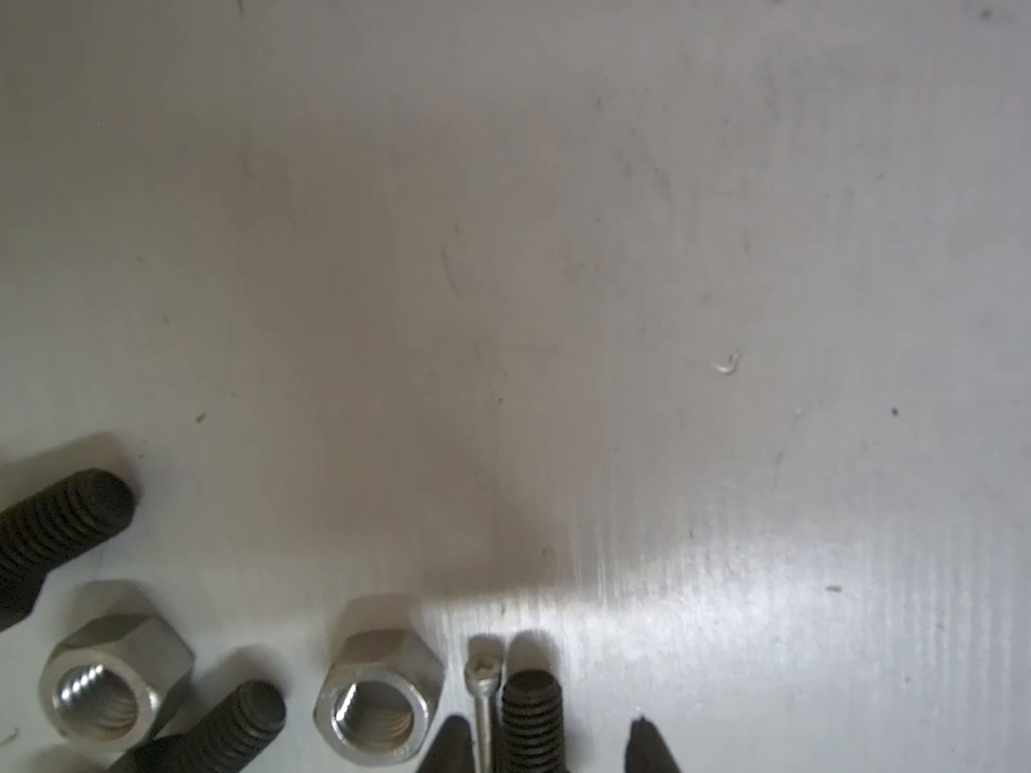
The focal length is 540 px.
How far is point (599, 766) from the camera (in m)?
0.133
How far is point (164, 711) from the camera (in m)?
0.117
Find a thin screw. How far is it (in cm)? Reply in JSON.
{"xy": [485, 670], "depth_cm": 12.5}
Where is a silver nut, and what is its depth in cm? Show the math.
Position in the image: (117, 673)
Edge pixels: (70, 635), (161, 727)
Span in the image = √((161 − 70)² + (727 − 635)²) = 129 px
True span ≈ 2.6 cm
Distance from the camera = focal length × true span ÷ span in the image = 540 × 2.6 ÷ 129 = 10.9 cm
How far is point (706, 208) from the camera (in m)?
0.102
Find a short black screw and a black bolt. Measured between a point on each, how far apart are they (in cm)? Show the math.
Short black screw: pixel (236, 731), depth ≈ 11.5 cm
Black bolt: pixel (533, 697), depth ≈ 11.5 cm
Offset in the image plane ≈ 6.3 cm
Depth offset = 11.5 − 11.5 = 0.0 cm
Distance = √(offset in the image plane² + depth offset²) = √(6.3² + 0.0²) = 6.3 cm
